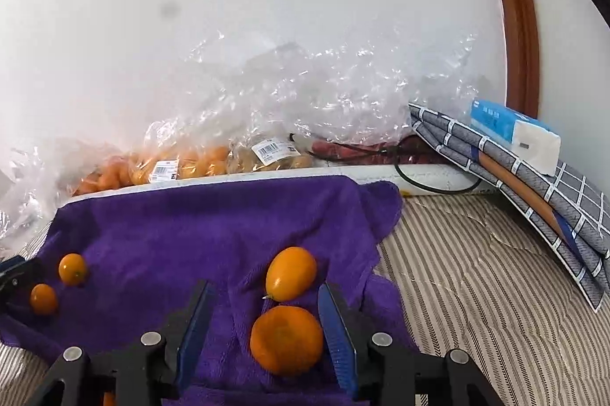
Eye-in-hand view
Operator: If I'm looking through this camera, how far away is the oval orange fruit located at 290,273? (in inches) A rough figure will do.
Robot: I'd say 7 inches.
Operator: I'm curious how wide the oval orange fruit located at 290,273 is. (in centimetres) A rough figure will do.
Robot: About 4 centimetres, judging by the image.
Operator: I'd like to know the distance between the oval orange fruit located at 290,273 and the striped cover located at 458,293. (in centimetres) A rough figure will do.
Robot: 13 centimetres
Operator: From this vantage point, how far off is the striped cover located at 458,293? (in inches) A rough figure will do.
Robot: About 6 inches from the camera.
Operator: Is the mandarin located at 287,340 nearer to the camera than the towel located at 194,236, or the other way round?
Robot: Looks like the mandarin.
